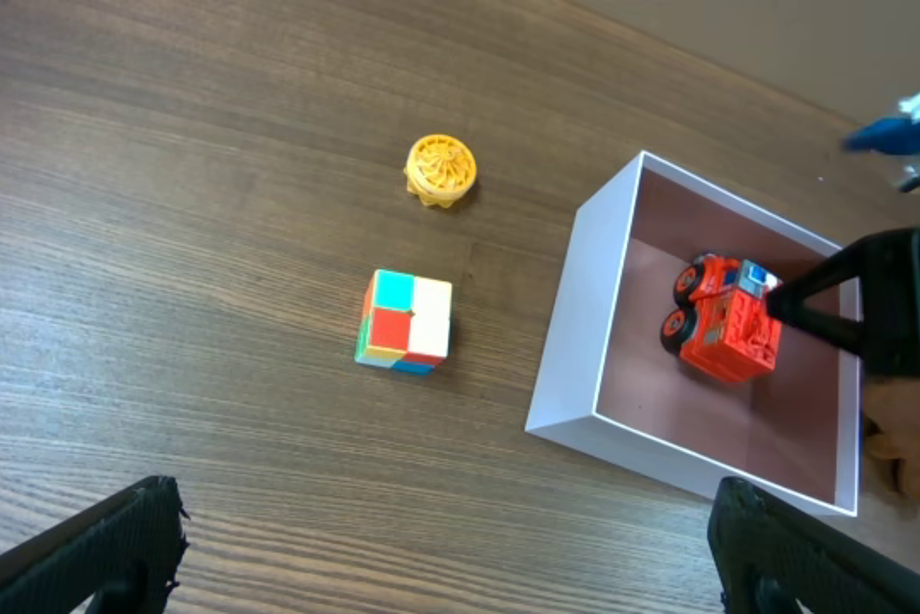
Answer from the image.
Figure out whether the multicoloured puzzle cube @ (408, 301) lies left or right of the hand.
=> That's left.
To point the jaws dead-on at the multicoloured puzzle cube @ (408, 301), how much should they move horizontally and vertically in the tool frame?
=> It's 2.5 centimetres left and 7.2 centimetres down.
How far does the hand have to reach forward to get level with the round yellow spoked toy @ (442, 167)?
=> 33.9 centimetres or so.
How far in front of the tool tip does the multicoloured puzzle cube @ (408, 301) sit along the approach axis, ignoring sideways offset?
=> 23.5 centimetres.
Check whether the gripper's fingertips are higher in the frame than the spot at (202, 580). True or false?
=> True.
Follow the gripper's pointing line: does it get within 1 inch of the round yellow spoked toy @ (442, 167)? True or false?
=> true
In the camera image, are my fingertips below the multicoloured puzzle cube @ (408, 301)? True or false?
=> True.
